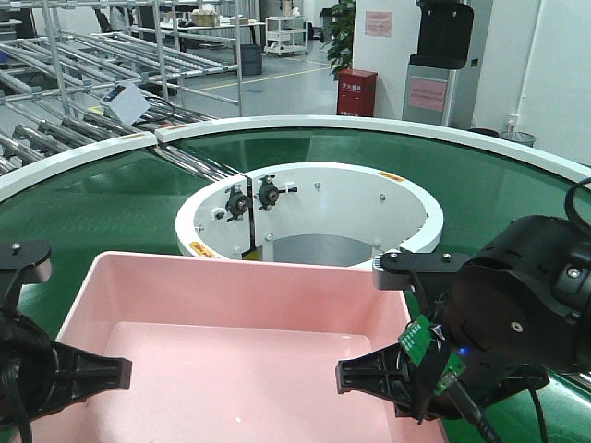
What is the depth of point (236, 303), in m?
0.517
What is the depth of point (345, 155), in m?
1.554
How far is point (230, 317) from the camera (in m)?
0.531
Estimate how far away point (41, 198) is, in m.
1.233
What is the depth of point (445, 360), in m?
0.276
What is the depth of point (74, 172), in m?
1.412
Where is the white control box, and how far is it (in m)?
(122, 100), 2.009 m
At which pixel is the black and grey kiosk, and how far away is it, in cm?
(439, 92), 331.9 cm
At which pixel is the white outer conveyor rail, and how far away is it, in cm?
(21, 179), 126.3 cm
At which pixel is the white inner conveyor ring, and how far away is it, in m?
(322, 211), 1.403 m
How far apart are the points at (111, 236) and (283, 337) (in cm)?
66.5
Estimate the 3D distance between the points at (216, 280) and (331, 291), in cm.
13.0
